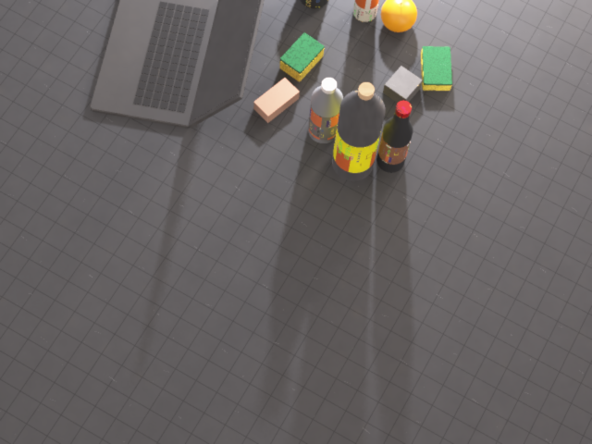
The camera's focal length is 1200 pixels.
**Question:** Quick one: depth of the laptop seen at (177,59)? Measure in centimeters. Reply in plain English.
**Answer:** About 261 cm.

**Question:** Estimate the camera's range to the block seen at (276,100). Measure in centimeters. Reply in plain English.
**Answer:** It's 256 cm away.

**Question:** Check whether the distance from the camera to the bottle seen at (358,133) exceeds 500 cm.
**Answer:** no

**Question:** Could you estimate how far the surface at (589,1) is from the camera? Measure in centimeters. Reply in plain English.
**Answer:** 272 cm.

